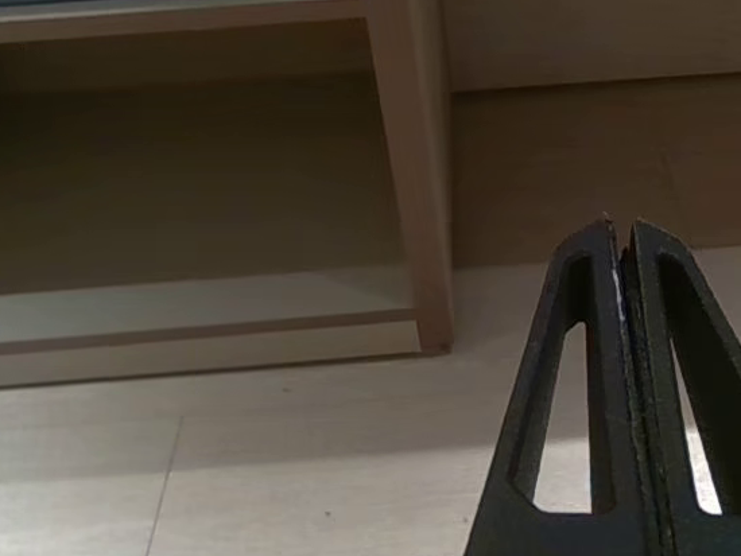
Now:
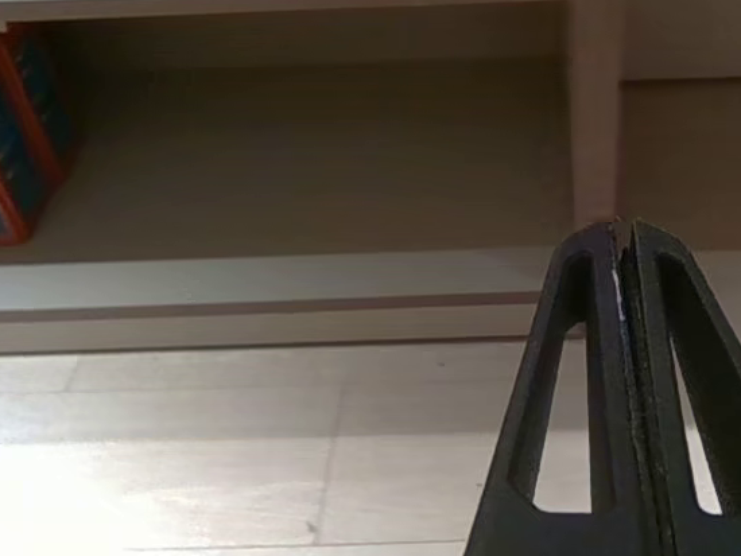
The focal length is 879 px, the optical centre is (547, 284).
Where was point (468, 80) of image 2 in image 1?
[325, 95]
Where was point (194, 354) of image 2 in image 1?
[29, 392]
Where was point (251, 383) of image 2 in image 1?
[86, 419]
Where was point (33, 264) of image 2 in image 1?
out of view
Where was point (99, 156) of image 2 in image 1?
out of view
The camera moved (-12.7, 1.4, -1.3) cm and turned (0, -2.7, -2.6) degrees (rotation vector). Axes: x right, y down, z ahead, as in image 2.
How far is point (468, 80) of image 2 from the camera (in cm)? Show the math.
Match in image 1: (325, 95)
Lens distortion: small
With the camera's turn undone = (325, 95) rotated by (0, 2.7, 2.6) degrees = (377, 88)
Parallax in x = 377 - 468 = -91 px
Pixels from centre = 377 - 547 = -170 px
Depth = (focal length · move right - pixels from centre · move ahead) / parallax = (879 · (-12.7) - (-170) · (-1.3)) / (-91) = (-11163.3 - 221) / (-91) = -11384.3 / (-91) = 125.1 cm
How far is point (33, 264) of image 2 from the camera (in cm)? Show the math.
Match in image 1: out of view, so can't triangulate
Depth by eye ≈ 99.5 cm
